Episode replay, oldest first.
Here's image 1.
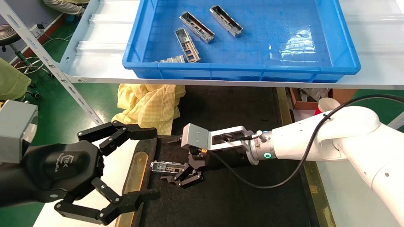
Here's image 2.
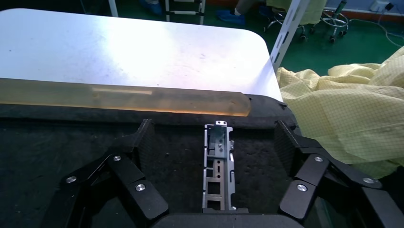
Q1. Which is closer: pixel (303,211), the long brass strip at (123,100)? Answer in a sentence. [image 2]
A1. Between pixel (303,211) and the long brass strip at (123,100), the lens is nearest to pixel (303,211).

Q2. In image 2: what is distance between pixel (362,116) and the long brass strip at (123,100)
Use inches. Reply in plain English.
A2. Straight-line distance, pixel (362,116) to the long brass strip at (123,100): 14.8 inches.

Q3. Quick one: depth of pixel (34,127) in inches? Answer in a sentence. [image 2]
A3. The camera depth at pixel (34,127) is 10.1 inches.

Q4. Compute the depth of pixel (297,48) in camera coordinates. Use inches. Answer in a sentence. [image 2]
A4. The distance from the camera to pixel (297,48) is 76.7 inches.

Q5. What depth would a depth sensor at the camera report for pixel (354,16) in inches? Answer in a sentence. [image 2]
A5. Relative to the camera, pixel (354,16) sits at a depth of 94.4 inches.

